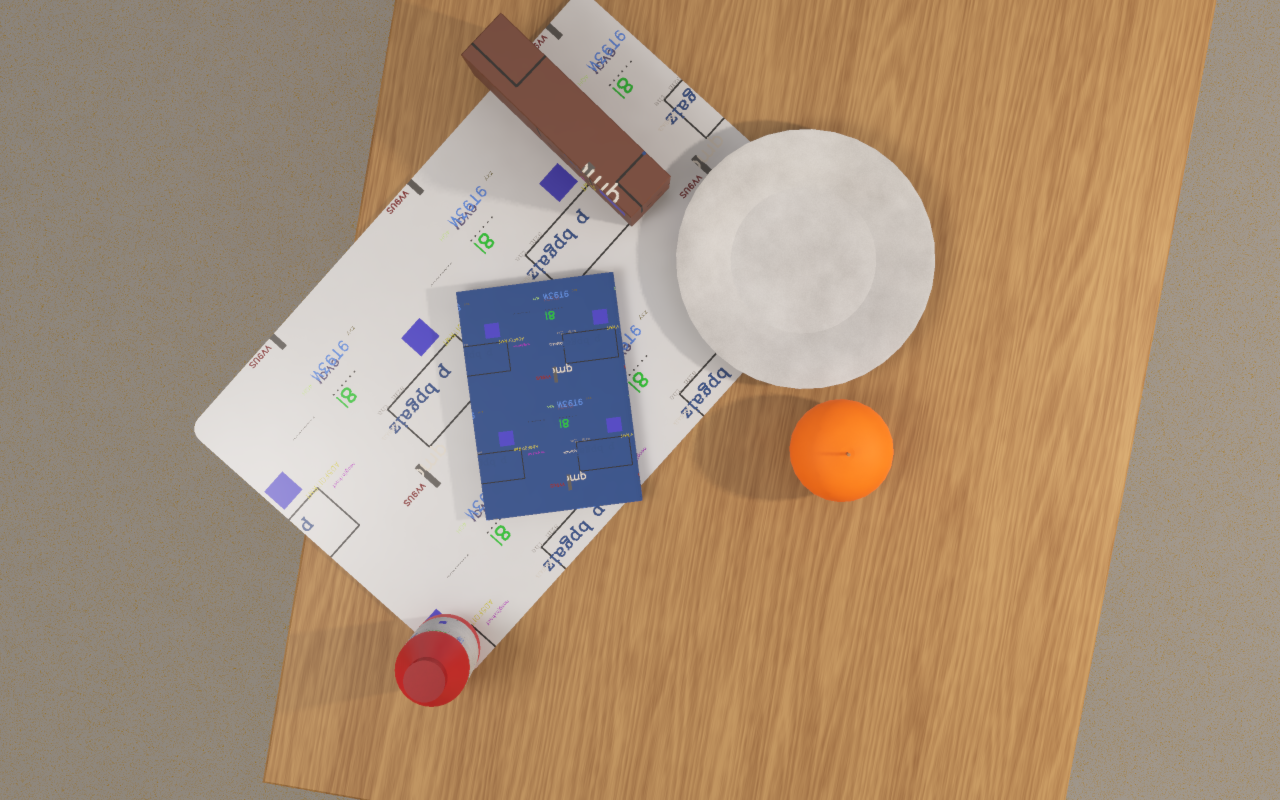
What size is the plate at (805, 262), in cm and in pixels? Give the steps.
Actual size ~ 19.8 cm
Endpoints: (805, 129), (805, 388)
Size in pixels = 388 - 129 = 259 px
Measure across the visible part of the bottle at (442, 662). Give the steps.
Actual size ~ 5.2 cm
Endpoints: (408, 640), (467, 679)
Size in pixels = sqrt((467 - 408)**2 + (679 - 640)**2) = 71 px
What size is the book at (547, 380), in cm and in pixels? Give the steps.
Actual size ~ 17.8 cm
Endpoints: (534, 282), (564, 510)
Size in pixels = sqrt((564 - 534)**2 + (510 - 282)**2) = 230 px
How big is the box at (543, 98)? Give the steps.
Actual size ~ 17.3 cm
Endpoints: (479, 36), (653, 203)
Size in pixels = sqrt((653 - 479)**2 + (203 - 36)**2) = 241 px
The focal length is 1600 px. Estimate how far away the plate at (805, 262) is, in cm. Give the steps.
Depth = focal length * actual size / size in pixels = 1600 * 19.8 / 259 = 122.3 cm
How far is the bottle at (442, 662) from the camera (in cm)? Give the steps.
Depth = focal length * actual size / size in pixels = 1600 * 5.2 / 71 = 117.2 cm
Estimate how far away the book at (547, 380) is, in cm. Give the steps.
Depth = focal length * actual size / size in pixels = 1600 * 17.8 / 230 = 123.8 cm
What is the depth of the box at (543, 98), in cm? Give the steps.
Depth = focal length * actual size / size in pixels = 1600 * 17.3 / 241 = 114.9 cm
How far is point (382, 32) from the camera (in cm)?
187.8
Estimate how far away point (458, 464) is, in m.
1.253
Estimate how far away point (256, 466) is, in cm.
125.4
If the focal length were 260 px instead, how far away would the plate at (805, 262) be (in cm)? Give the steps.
Depth = focal length * actual size / size in pixels = 260 * 19.8 / 259 = 19.9 cm
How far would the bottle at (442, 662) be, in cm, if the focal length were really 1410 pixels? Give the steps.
Depth = focal length * actual size / size in pixels = 1410 * 5.2 / 71 = 103.3 cm
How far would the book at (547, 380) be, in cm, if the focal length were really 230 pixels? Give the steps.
Depth = focal length * actual size / size in pixels = 230 * 17.8 / 230 = 17.8 cm
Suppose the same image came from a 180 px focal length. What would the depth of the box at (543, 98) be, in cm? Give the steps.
Depth = focal length * actual size / size in pixels = 180 * 17.3 / 241 = 12.9 cm
